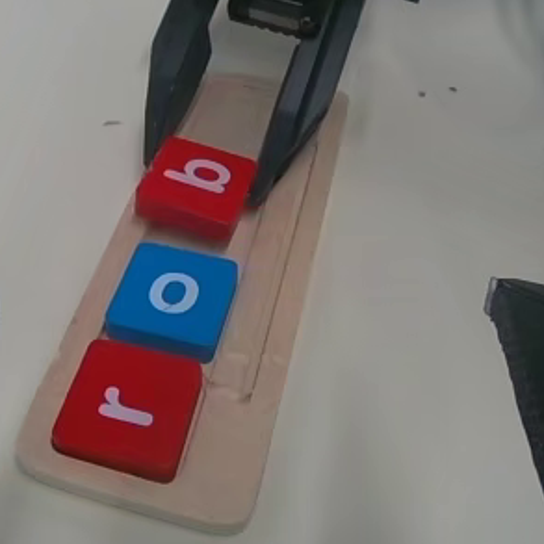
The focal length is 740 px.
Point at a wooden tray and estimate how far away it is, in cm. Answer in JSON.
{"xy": [210, 496], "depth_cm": 17.1}
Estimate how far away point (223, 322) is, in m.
0.196
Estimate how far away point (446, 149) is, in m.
0.255
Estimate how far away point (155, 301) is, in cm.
20.0
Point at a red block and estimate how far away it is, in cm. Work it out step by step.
Location: (129, 411)
Endpoints: (70, 390), (189, 425)
Apparent size = sqrt((189 - 70)^2 + (425 - 390)^2) = 124 px
Physical size ≈ 3.1 cm
Depth = focal length * physical size / apparent size = 740 * 3.1 / 124 = 18.5 cm
